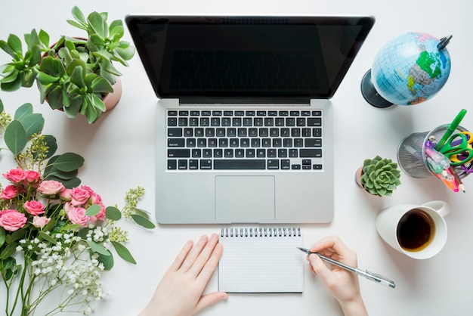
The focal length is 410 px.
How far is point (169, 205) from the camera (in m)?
0.69
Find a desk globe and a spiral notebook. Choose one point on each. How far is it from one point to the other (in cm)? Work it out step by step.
Desk globe: pixel (407, 70), depth: about 58.5 cm
Spiral notebook: pixel (261, 260), depth: about 69.2 cm
Gap across the image: about 35.9 cm
Depth gap = 69.2 - 58.5 = 10.7 cm
Straight-line distance = sqrt(gap across the image^2 + depth gap^2) = sqrt(35.9^2 + 10.7^2) = 37.5 cm
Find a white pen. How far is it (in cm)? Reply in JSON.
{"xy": [354, 270], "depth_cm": 65.5}
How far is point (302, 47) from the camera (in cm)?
57.1
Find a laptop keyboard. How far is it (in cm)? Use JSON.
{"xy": [243, 140], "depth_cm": 68.5}
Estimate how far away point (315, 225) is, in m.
0.70
